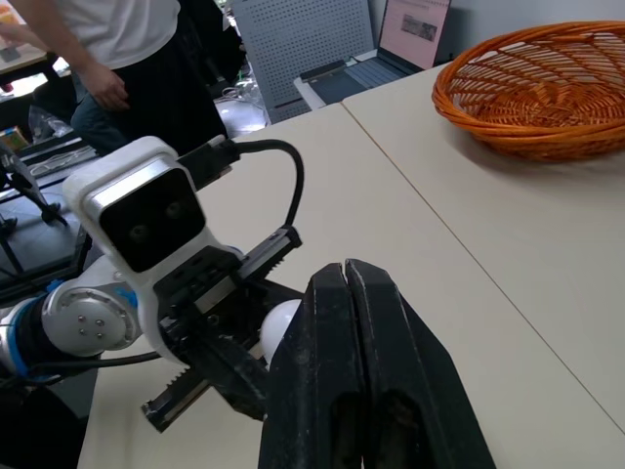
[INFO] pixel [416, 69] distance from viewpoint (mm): 987
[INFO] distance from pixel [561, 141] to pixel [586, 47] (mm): 236
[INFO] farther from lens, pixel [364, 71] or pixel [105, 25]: pixel [364, 71]
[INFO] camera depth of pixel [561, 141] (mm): 400
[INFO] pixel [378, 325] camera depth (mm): 68
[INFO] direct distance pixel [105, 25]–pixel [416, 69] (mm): 788
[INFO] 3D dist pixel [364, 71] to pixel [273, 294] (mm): 1106
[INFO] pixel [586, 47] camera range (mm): 525
